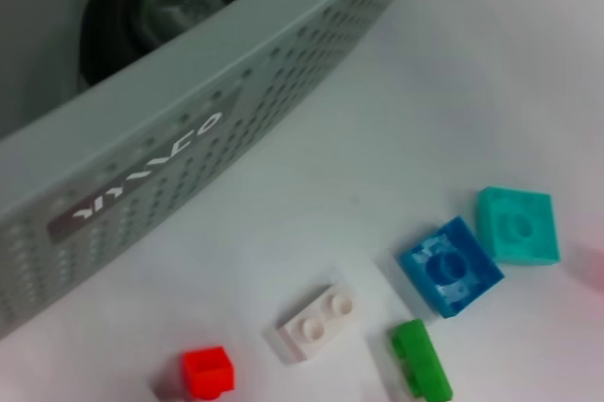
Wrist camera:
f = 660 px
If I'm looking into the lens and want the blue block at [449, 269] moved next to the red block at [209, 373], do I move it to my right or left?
right
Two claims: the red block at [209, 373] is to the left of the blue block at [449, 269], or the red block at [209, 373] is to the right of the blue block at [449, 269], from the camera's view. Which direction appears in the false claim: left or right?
right
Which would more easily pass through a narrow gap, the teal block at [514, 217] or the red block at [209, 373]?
the red block
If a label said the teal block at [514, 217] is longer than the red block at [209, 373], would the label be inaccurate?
no
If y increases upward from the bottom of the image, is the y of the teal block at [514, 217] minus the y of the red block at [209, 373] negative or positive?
positive
